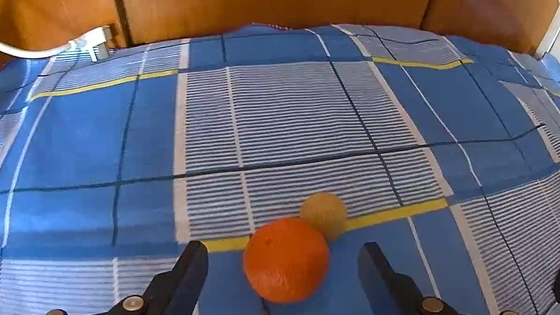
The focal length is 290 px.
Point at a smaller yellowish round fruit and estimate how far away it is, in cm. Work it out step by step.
Pixel: (323, 216)
Edges: (307, 197), (345, 229)
Size in the image = √((345 - 307)² + (229 - 197)²) = 50 px
Actual size ≈ 2.6 cm
Depth = focal length × actual size / size in the image = 290 × 2.6 / 50 = 15.1 cm
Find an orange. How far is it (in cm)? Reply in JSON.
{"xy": [287, 261], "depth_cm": 11.4}
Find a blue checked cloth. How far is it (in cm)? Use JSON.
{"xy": [97, 181], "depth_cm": 15.8}
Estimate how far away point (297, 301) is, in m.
0.120
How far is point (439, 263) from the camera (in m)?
0.149
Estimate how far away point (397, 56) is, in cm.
27.4
